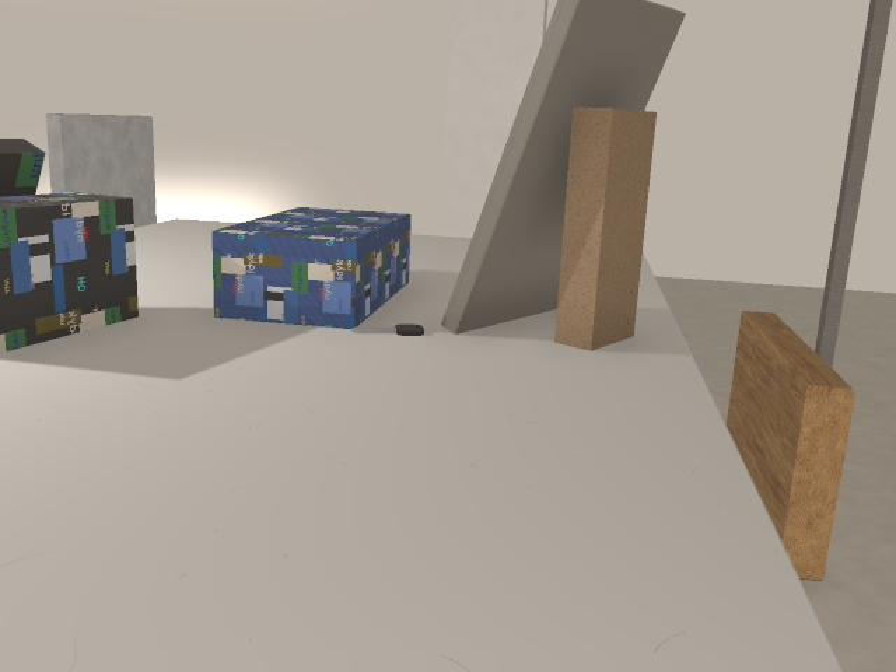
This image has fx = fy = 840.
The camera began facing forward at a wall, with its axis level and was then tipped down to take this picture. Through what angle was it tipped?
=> about 14 degrees
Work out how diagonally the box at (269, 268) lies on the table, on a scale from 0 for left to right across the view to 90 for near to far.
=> about 81 degrees
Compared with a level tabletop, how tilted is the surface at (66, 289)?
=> about 90 degrees
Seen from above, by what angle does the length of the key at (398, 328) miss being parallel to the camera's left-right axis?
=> about 9 degrees
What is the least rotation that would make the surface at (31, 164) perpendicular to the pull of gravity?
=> about 67 degrees
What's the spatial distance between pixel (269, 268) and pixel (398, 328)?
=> about 11 cm
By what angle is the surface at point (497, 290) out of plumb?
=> about 20 degrees
